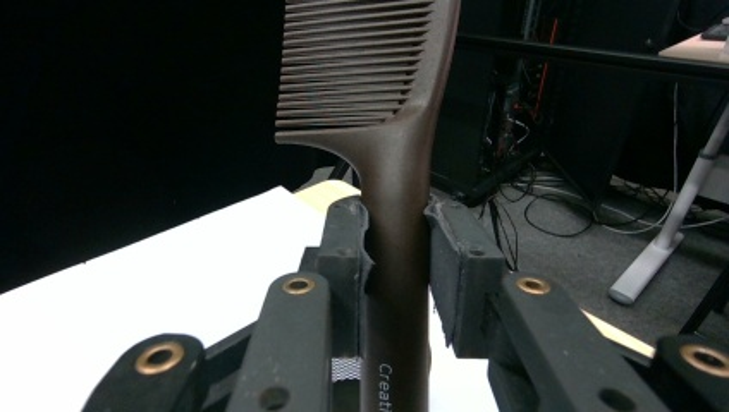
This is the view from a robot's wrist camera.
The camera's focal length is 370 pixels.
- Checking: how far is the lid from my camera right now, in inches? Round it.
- Not in this picture
- What's the camera's distance to pixel 245,256, in inches? Round it.
- 16 in
- Point to a dark brown plastic comb.
- 391,172
